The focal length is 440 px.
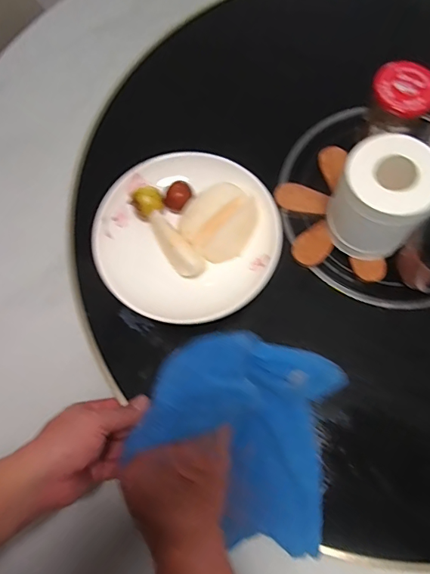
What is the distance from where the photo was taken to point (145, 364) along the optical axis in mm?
492

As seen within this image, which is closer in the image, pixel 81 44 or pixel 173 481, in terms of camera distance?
pixel 173 481

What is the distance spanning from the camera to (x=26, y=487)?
0.373 m

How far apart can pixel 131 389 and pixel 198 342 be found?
0.315 feet

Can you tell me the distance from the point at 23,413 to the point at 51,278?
6.93 inches

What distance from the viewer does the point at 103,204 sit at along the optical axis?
1.707 feet

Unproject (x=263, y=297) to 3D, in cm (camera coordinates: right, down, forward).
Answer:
(5.8, 1.3, 52.8)

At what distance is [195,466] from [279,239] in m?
0.253

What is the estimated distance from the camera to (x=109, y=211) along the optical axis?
1.719 feet

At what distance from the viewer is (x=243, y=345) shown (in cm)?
44.9

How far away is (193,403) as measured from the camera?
431mm

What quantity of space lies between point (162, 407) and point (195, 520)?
10.5 cm

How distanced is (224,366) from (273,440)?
89 mm

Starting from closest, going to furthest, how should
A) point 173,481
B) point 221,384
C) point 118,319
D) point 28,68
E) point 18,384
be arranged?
point 173,481, point 221,384, point 118,319, point 18,384, point 28,68

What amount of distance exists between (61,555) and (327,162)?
21.62 inches

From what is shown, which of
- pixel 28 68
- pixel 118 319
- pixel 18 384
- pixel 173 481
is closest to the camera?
pixel 173 481

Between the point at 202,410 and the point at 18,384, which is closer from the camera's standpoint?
the point at 202,410

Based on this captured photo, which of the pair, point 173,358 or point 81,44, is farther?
point 81,44

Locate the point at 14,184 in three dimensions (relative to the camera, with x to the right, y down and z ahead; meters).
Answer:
(-0.282, -0.143, 0.626)

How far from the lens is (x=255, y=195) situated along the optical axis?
20.06 inches

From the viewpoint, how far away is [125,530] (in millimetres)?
486

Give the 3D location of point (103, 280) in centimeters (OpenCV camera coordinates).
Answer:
(-12.2, -0.7, 48.4)

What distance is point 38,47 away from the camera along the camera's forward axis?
707 millimetres
